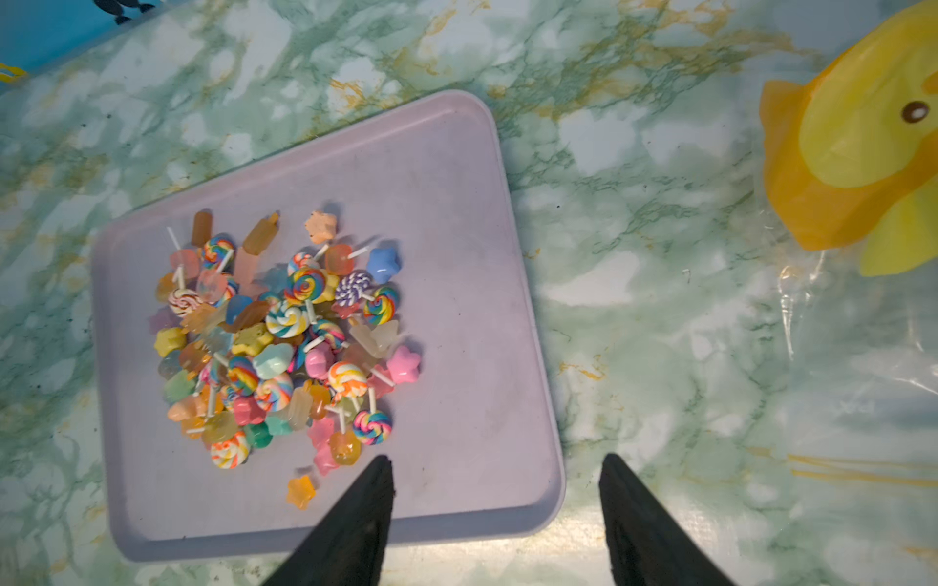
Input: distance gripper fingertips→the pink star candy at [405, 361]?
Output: 0.136 m
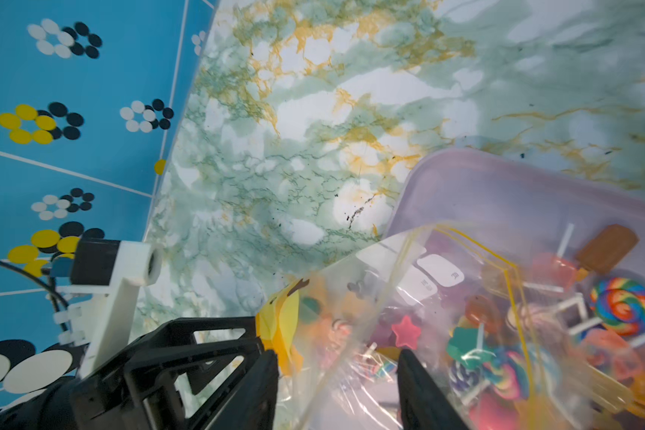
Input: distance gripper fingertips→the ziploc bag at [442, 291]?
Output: 0.119 m
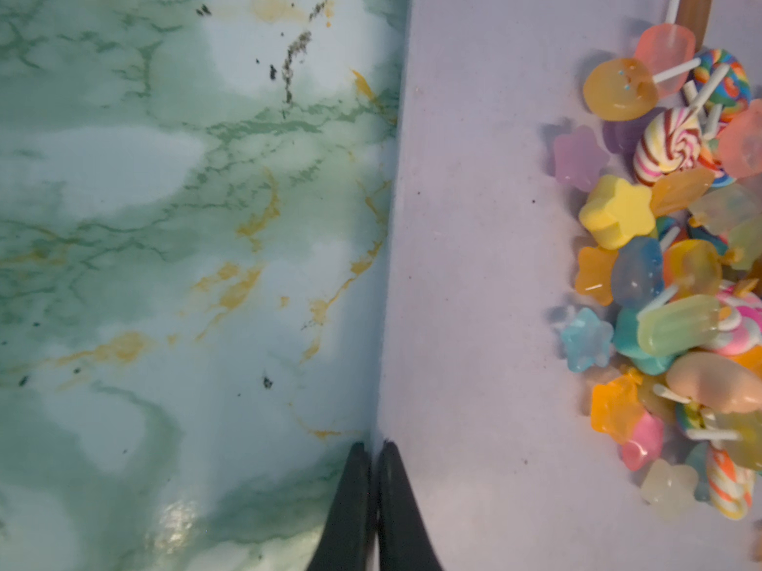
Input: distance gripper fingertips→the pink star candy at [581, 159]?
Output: 0.120 m
